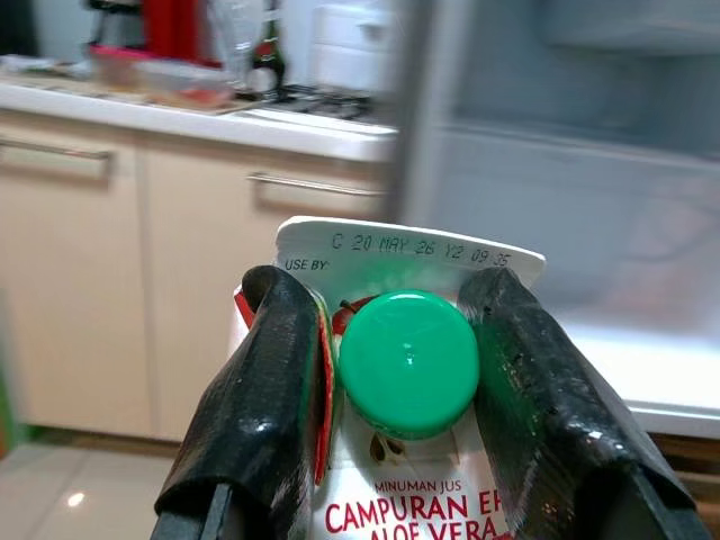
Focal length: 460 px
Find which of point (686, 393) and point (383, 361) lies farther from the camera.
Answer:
Point (686, 393)
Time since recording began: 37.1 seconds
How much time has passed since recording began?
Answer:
37.1 seconds
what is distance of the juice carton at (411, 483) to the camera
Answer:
Around 8.9 cm
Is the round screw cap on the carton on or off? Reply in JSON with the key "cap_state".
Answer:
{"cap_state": "on"}
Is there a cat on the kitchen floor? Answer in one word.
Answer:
No
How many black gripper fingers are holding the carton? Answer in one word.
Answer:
Two
